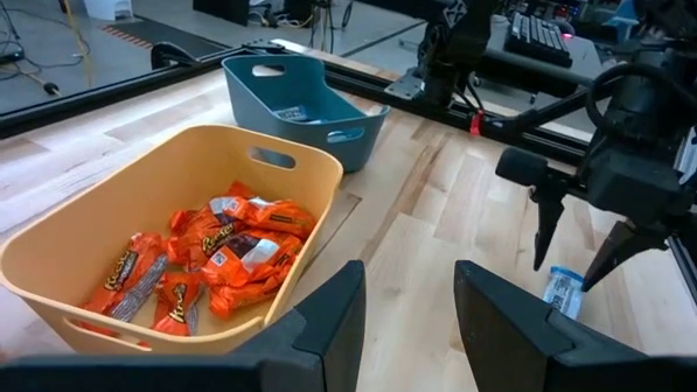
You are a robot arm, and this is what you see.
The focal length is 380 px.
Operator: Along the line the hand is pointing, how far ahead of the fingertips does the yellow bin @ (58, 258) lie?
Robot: About 0.104 metres
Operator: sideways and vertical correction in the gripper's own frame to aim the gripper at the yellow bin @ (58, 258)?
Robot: 0.201 metres left, 0.048 metres down
